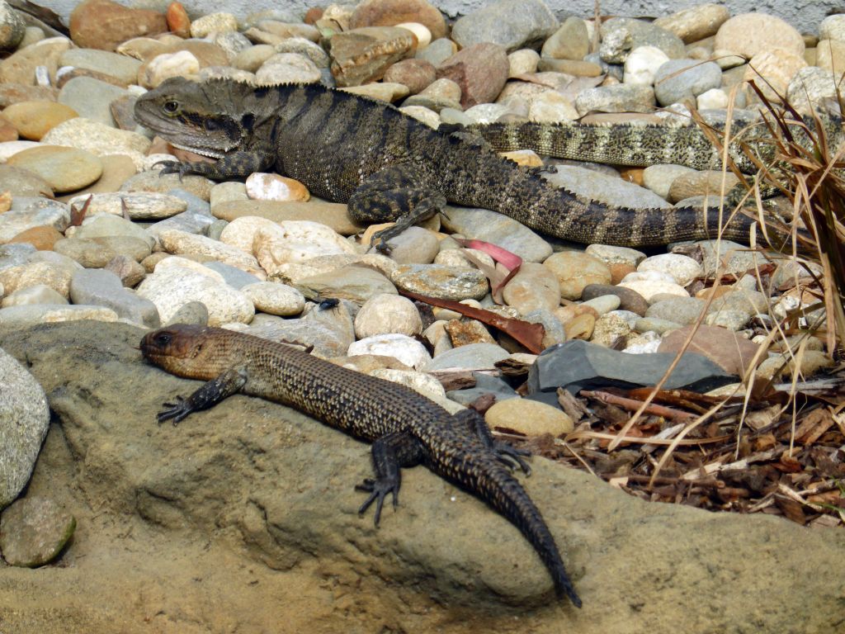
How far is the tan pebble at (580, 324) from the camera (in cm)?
599.6
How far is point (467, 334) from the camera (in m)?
6.004
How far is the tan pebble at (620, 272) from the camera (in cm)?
748.0
